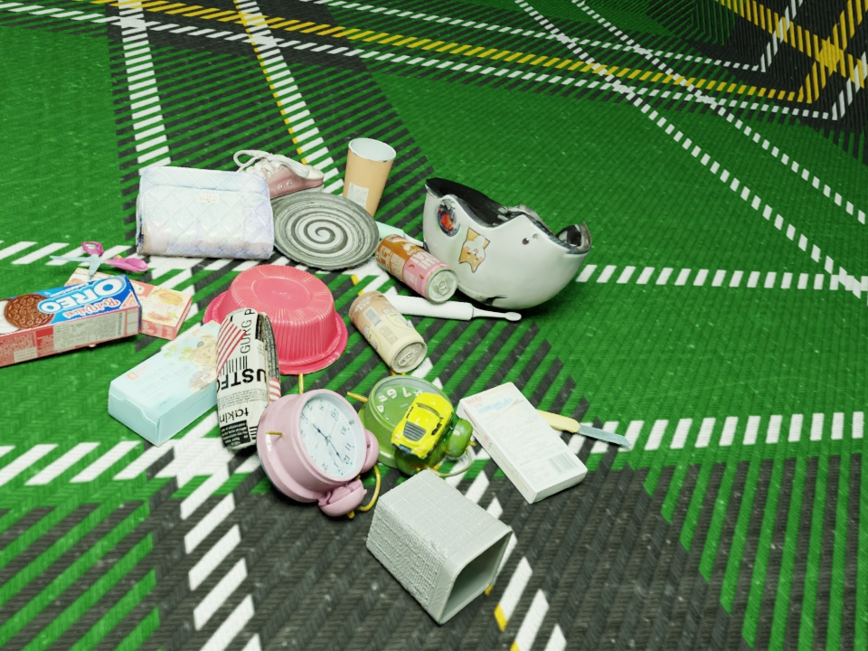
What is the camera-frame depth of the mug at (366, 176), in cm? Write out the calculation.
Opposite edges: (376, 139), (354, 202)
Actual size across the line of sight ≈ 11.0 cm
Size in the image = √((376 - 354)² + (202 - 139)²) = 67 px
Focal length ≈ 830 px
Depth = focal length · actual size / size in the image = 830 · 11.0 / 67 = 136.3 cm
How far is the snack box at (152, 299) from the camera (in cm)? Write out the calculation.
Opposite edges: (65, 284), (188, 315)
Actual size across the line of sight ≈ 16.2 cm
Size in the image = √((188 - 65)² + (315 - 284)²) = 127 px
Depth = focal length · actual size / size in the image = 830 · 16.2 / 127 = 105.9 cm
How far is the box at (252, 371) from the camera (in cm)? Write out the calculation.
Opposite edges: (248, 308), (248, 447)
Actual size across the line of sight ≈ 15.8 cm
Size in the image = 447 - 308 = 139 px
Depth = focal length · actual size / size in the image = 830 · 15.8 / 139 = 94.3 cm
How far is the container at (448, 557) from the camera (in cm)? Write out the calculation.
Opposite edges: (391, 489), (486, 590)
Actual size across the line of sight ≈ 13.9 cm
Size in the image = √((486 - 391)² + (590 - 489)²) = 139 px
Depth = focal length · actual size / size in the image = 830 · 13.9 / 139 = 83.0 cm
